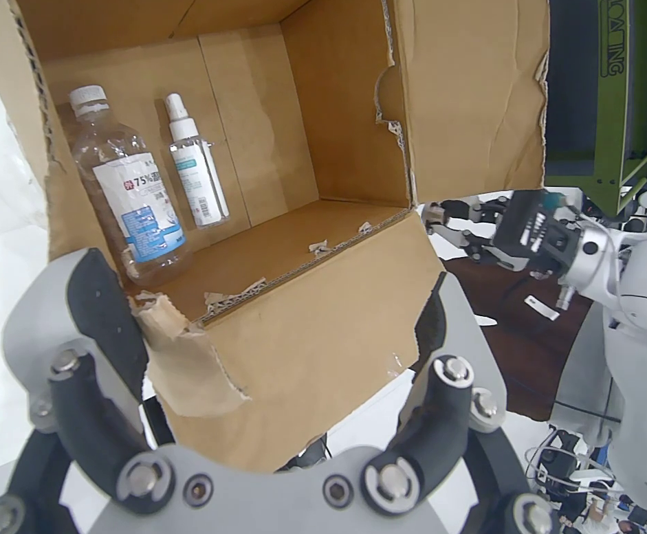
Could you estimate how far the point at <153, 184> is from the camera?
The point at <153, 184> sits about 27.1 cm away.
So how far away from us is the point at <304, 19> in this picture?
34.5 cm.
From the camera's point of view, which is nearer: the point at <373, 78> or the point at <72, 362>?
That's the point at <72, 362>.
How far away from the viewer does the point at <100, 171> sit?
24.2 cm.
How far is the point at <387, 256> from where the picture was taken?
Depth: 32.3 cm.
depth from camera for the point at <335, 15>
The point at <335, 15> sits about 31.9 cm away.
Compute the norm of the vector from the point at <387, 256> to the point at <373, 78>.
Estimated: 17.5 cm.
